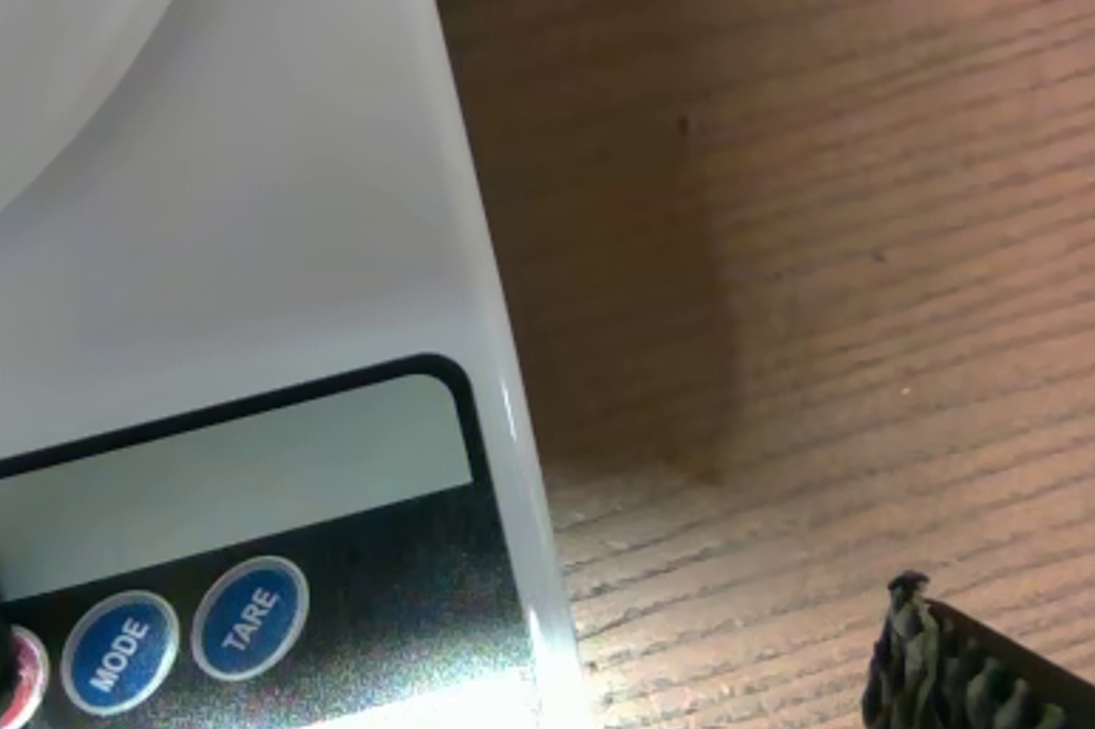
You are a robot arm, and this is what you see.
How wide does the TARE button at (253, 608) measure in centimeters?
The width of the TARE button at (253, 608) is 1.5 cm.
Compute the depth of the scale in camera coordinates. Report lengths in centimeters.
Seen from the camera, the scale lies at a depth of 9.2 cm.
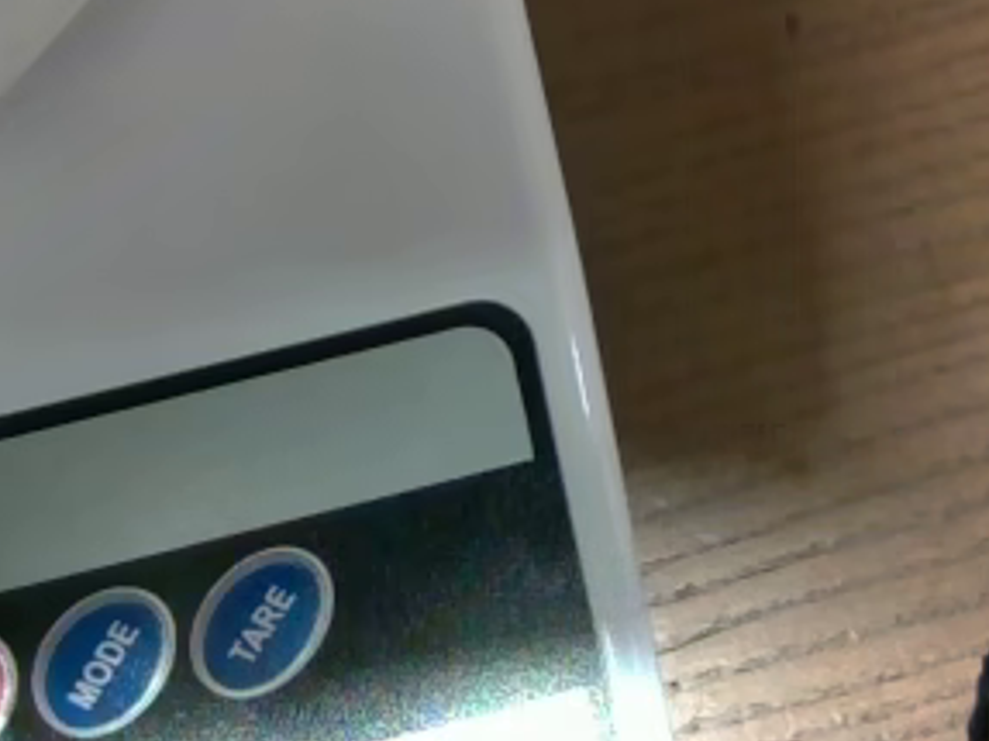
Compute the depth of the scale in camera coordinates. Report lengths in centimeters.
Seen from the camera, the scale lies at a depth of 9.3 cm.
